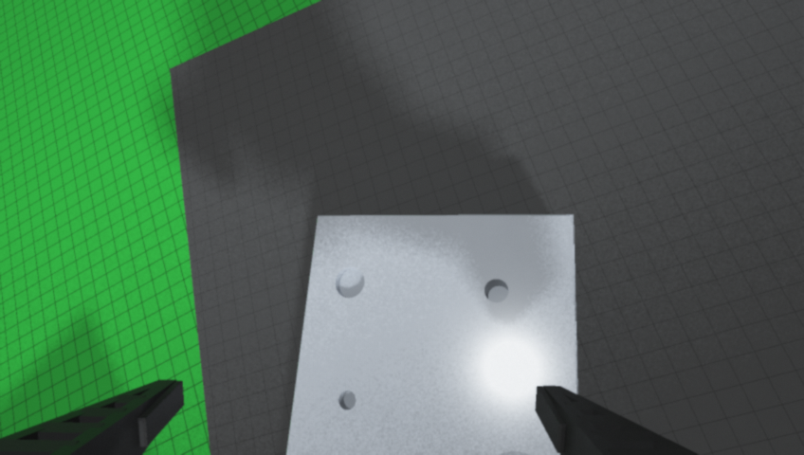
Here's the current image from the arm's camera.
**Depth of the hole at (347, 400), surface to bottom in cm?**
0.5 cm

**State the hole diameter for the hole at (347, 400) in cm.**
0.6 cm

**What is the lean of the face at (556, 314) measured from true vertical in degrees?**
90 degrees

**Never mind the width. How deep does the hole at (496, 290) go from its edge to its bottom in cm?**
1.6 cm

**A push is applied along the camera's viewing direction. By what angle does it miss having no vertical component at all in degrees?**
68 degrees

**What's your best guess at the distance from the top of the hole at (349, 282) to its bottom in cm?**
0.4 cm

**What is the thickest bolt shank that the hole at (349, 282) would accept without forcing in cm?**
1.1 cm

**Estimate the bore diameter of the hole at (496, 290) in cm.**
0.8 cm

